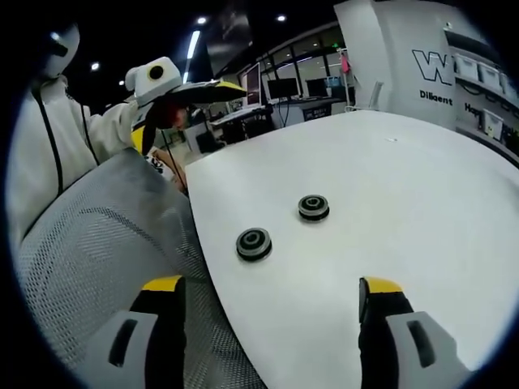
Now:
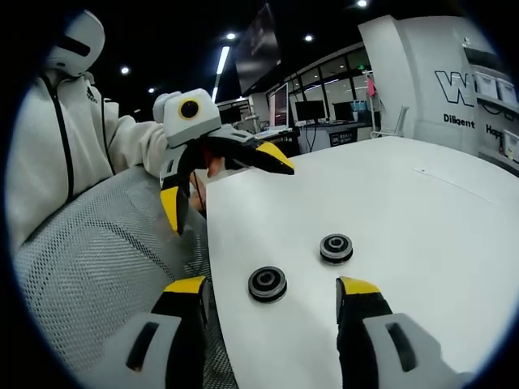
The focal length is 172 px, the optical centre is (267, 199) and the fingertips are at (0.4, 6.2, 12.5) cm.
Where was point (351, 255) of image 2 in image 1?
[328, 213]
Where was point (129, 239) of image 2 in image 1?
[121, 220]
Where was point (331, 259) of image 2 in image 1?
[309, 217]
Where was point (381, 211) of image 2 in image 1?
[355, 176]
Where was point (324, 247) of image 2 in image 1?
[302, 206]
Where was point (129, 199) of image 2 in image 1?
[117, 184]
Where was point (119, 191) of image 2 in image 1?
[107, 177]
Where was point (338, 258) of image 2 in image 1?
[316, 215]
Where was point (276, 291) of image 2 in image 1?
[262, 248]
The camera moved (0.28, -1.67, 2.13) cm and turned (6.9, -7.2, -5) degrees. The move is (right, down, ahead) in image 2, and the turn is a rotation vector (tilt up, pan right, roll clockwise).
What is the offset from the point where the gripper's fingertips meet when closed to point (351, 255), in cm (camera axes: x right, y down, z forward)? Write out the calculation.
Match in image 1: (328, 213)
Lens distortion: too large to triangulate
Depth by eye ≈ 18.7 cm
Right of the camera ≈ 10.4 cm
Down from the camera ≈ 7.0 cm
Offset = (right, down, depth) - fingertips = (10.4, 7.0, 18.7) - (0.4, 6.2, 12.5) = (10.0, 0.8, 6.2) cm
Between the fingers? no
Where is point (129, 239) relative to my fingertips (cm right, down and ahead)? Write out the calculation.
Match in image 1: (121, 220)
Lens distortion: too large to triangulate
Depth by eye ≈ 14.8 cm
Right of the camera ≈ -16.0 cm
Down from the camera ≈ 4.6 cm
Offset = (right, down, depth) - fingertips = (-16.0, 4.6, 14.8) - (0.4, 6.2, 12.5) = (-16.4, -1.6, 2.3) cm
Between the fingers? no
